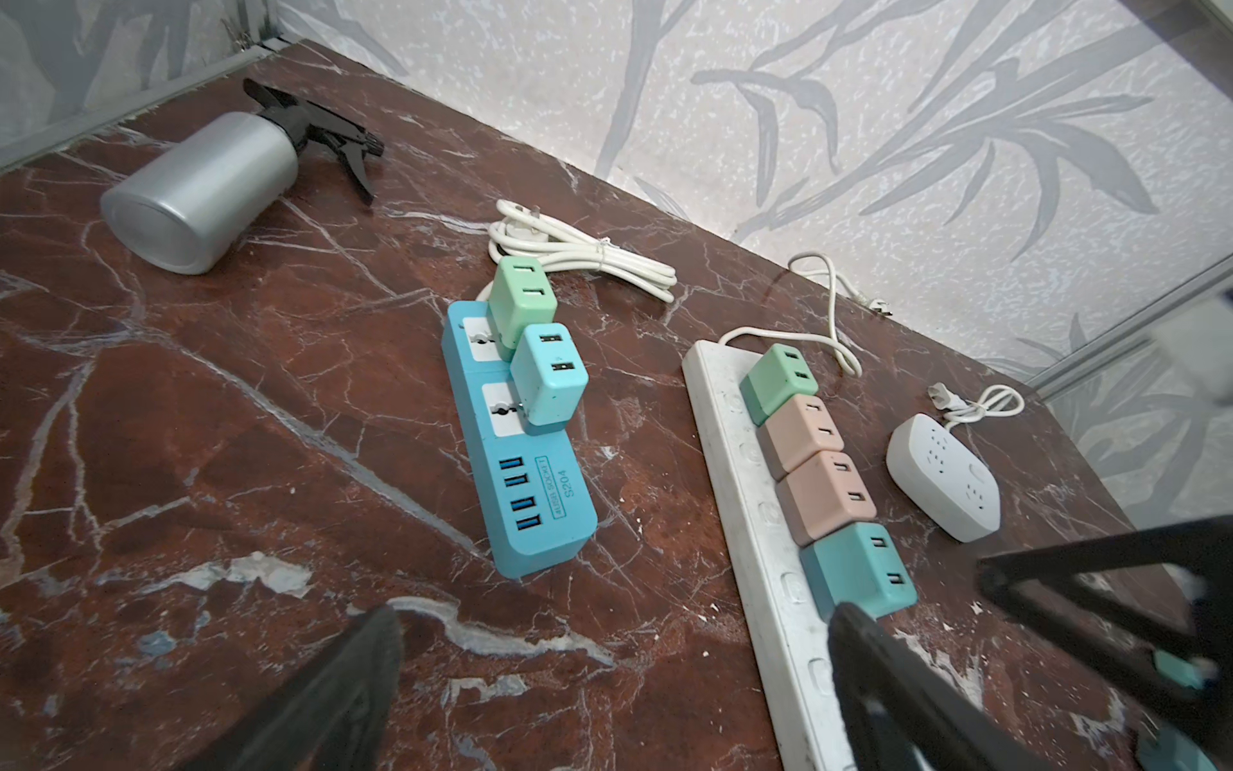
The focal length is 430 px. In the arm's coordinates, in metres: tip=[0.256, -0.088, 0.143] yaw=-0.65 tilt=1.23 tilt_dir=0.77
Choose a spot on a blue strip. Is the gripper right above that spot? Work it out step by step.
Blue strip: pixel (533, 521)
Where the gripper would land: (480, 719)
Error right in the image ~ 0.005 m
Error up in the image ~ 0.073 m
Image right, in the arm's axes = (cos(yaw), sin(yaw)) = (cos(-0.65), sin(-0.65)) = (0.796, -0.605)
Image up, in the arm's axes = (-sin(yaw), cos(yaw)) = (0.605, 0.796)
Move = error right * image right + error up * image up = 0.005 * (0.796, -0.605) + 0.073 * (0.605, 0.796) = (0.048, 0.055) m
Goal = tip + move = (0.256, -0.088) + (0.048, 0.055) = (0.304, -0.033) m
Distance to move = sqrt(0.048**2 + 0.055**2) = 0.073 m
Lined up (within 0.02 m)? 0.073 >= 0.02, so no
